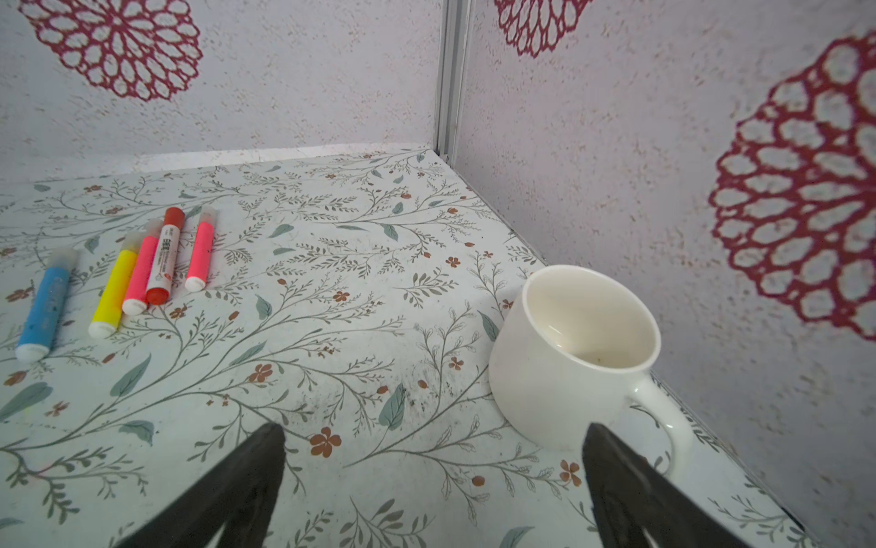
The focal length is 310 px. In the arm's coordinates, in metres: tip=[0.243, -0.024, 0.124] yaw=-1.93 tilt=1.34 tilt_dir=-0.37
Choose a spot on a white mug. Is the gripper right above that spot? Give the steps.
White mug: at (535, 379)
Going straight down, the gripper lands at: (422, 537)
Offset right in the picture ≈ 0.065 m
Offset up in the picture ≈ 0.058 m
Picture right, in the arm's axes = (cos(yaw), sin(yaw)) = (cos(-1.93), sin(-1.93)) = (-0.352, -0.936)
Picture up, in the arm's axes = (-sin(yaw), cos(yaw)) = (0.936, -0.352)
Move = offset right * picture right + offset up * picture up = 0.065 * (-0.352, -0.936) + 0.058 * (0.936, -0.352) = (0.031, -0.081) m
Goal = tip + move = (0.243, -0.024) + (0.031, -0.081) = (0.274, -0.105) m
Distance to move = sqrt(0.031^2 + (-0.081)^2) = 0.087 m
Lined up (within 0.02 m)? 0.087 >= 0.02, so no
